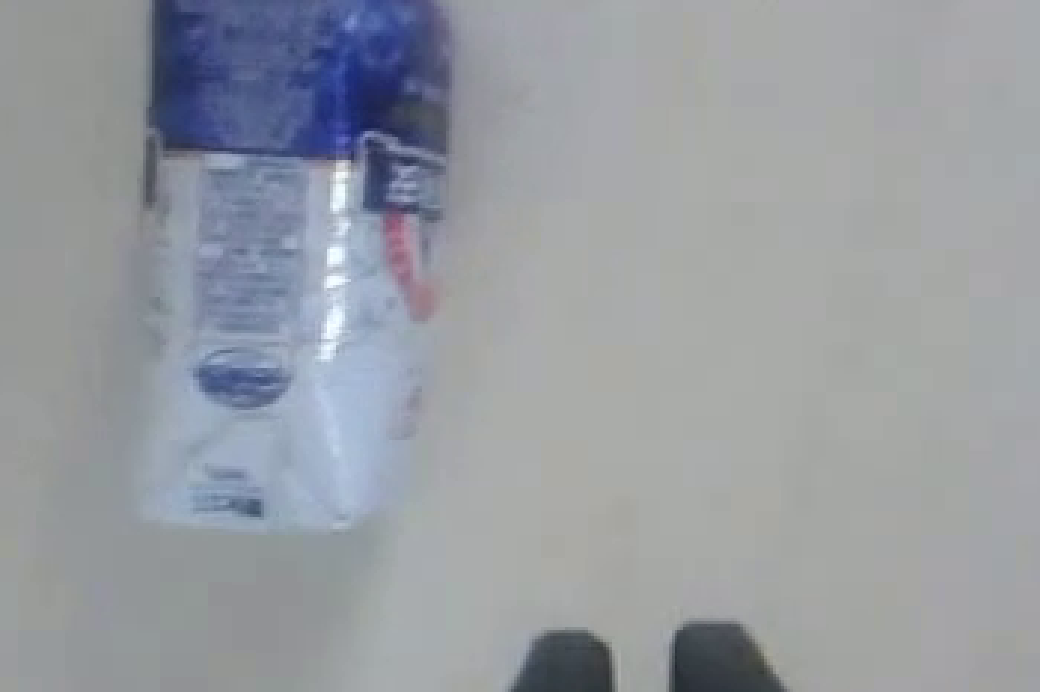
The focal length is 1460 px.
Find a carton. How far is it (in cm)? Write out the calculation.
Position in the image: (283, 224)
Edges: (143, 224), (434, 235)
Size in the image = √((434 − 143)² + (235 − 224)²) = 291 px
Physical size ≈ 5.0 cm
Distance = focal length × physical size / size in the image = 1460 × 5.0 / 291 = 25.1 cm
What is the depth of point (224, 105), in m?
0.246
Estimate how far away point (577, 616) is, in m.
0.310
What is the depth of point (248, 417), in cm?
25.3
